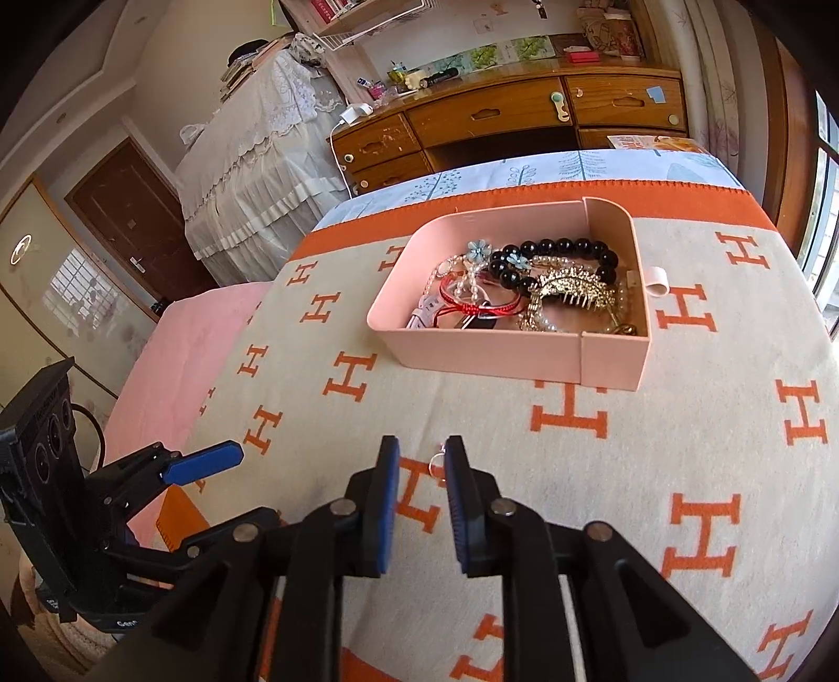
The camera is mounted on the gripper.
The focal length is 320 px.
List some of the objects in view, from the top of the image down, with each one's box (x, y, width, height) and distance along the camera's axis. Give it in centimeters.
white power adapter: [340, 103, 33, 22], 91.2 cm
pink plastic box: [367, 197, 283, 194], 15.2 cm
black bead bracelet: [488, 238, 131, 58], 23.2 cm
blue flower hair tie: [465, 239, 27, 25], 25.8 cm
gold hair comb: [519, 264, 118, 71], 19.1 cm
red string bracelet: [434, 274, 87, 53], 20.7 cm

